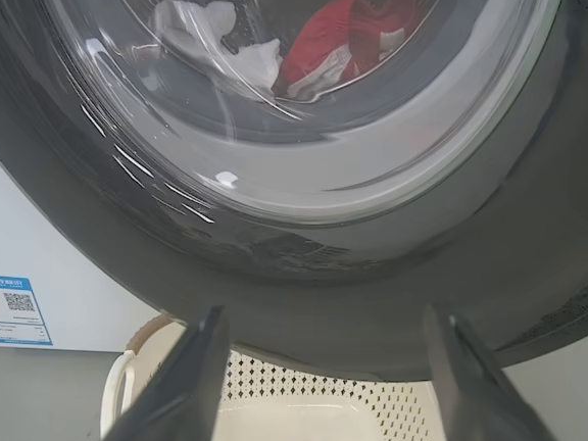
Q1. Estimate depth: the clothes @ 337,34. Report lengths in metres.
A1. 0.467

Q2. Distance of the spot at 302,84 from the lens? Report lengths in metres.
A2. 0.472

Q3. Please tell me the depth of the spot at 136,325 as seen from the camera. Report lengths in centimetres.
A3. 54.8

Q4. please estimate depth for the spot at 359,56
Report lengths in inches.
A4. 18.3

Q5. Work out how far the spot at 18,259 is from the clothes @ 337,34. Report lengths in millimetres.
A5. 370

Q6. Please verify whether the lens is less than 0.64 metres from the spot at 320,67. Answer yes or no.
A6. yes

